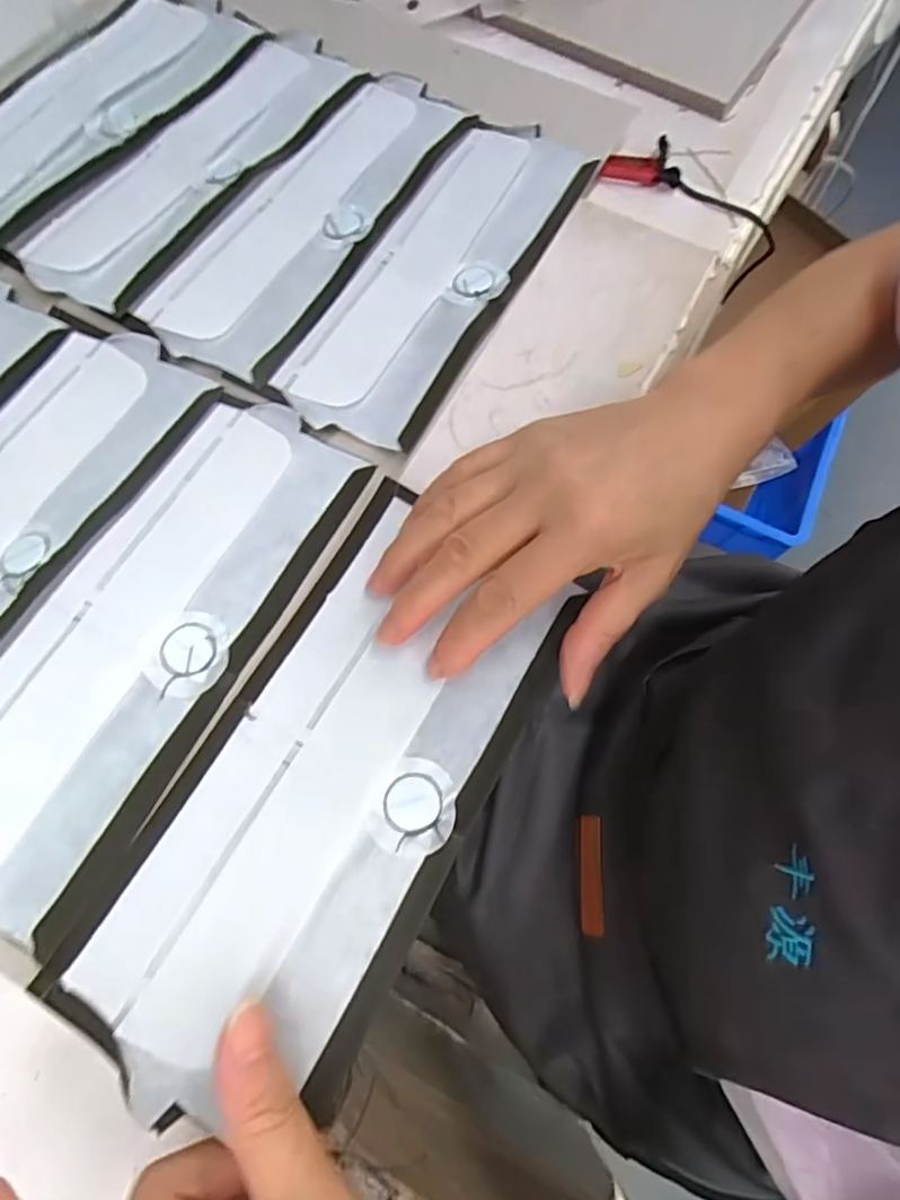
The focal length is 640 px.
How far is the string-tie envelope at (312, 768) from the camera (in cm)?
24.8
